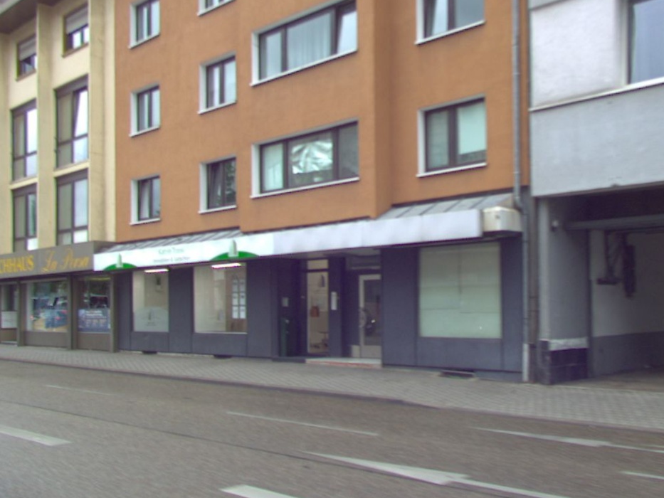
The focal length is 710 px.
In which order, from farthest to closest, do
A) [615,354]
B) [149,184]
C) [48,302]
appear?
[48,302] > [149,184] > [615,354]

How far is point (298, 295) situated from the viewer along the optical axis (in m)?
18.6

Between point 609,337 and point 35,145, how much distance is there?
21251 millimetres

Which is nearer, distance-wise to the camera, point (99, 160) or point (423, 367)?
point (423, 367)

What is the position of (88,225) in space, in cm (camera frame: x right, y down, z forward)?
(-847, -79, 2510)

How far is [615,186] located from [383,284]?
7858 millimetres

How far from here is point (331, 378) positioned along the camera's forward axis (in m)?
14.9

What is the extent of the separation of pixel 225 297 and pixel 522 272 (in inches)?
420

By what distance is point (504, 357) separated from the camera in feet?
44.3

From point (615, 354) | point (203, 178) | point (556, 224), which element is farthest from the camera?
point (203, 178)

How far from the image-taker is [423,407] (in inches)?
463

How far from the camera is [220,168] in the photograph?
789 inches

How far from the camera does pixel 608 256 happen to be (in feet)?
48.6

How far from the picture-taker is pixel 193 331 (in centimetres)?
2047

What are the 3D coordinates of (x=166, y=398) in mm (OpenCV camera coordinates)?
(-2887, 2551, 12387)

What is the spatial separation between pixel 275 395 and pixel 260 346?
4.91m

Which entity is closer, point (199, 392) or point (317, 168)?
point (199, 392)

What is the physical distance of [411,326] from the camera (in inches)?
589

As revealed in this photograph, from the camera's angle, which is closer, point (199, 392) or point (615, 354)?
point (199, 392)

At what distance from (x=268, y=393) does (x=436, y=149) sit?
6105 millimetres

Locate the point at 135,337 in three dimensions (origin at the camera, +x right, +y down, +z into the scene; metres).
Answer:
(-6.21, 2.75, 22.61)

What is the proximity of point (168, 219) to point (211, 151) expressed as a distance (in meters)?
2.73

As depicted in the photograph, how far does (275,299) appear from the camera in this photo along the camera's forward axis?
18136 millimetres
